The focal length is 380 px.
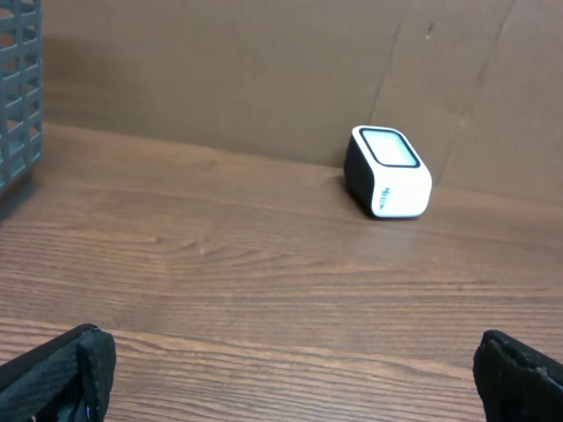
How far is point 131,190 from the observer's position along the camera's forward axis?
1.508 feet

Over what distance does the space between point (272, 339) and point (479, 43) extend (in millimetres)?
504

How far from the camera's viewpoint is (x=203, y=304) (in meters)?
0.325

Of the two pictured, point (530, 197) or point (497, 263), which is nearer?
point (497, 263)

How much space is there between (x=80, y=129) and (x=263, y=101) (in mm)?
284

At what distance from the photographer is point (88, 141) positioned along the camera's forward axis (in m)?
0.556

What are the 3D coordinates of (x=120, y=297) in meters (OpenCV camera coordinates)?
(-0.133, 0.071, 0.317)

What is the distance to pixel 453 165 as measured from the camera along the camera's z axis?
633 mm

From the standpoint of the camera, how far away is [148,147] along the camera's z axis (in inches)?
22.48

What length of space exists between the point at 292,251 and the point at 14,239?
265mm

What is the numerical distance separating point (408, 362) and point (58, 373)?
0.945 feet

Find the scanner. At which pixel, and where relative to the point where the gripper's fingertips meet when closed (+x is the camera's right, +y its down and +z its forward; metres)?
(387,172), offset (0.133, -0.082, 0.383)

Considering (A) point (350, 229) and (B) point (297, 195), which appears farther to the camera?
(B) point (297, 195)

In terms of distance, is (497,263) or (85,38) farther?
(85,38)

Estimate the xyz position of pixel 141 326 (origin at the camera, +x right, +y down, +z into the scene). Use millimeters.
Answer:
(-108, 89, 295)

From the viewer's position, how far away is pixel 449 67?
0.553 m

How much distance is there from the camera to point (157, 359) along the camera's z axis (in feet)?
0.897

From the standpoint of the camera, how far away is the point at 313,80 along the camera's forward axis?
56.7cm
